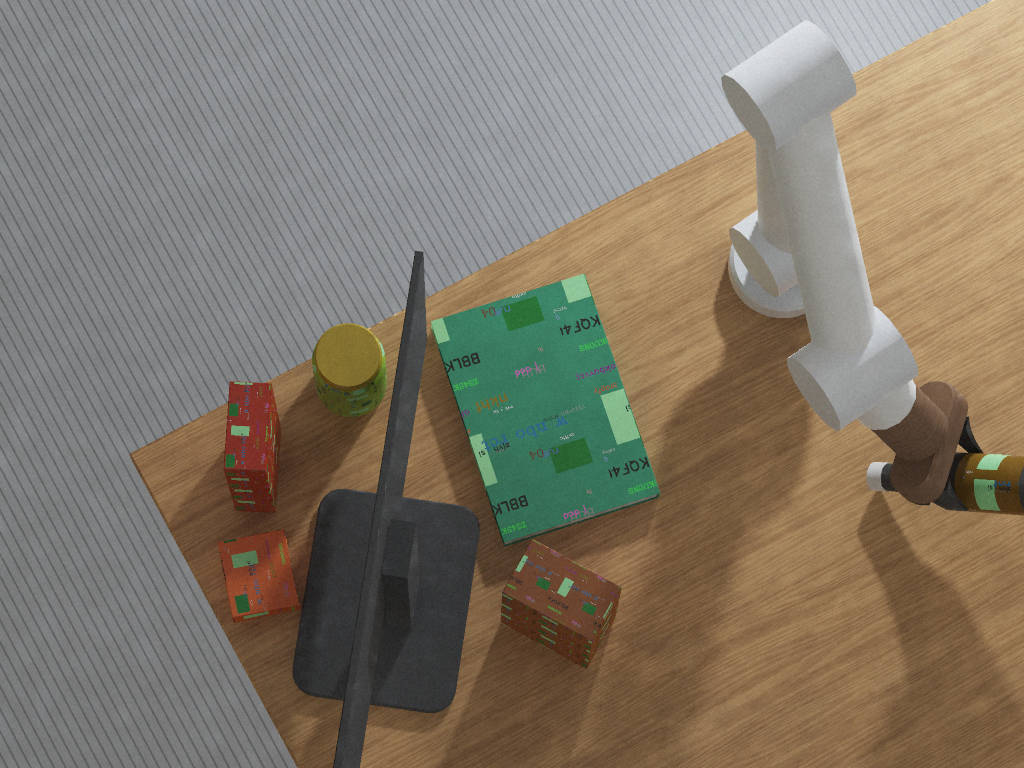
I want to know how far the book located at (x=544, y=410) is from the camera. Use cm.
375 centimeters
what is distance of the monitor located at (x=397, y=577) to the camera
Use cm.
345 centimeters
If you measured straight from the book located at (x=544, y=410) to the box located at (x=559, y=604) with a ruler, what would you get (cm)?
27 centimeters
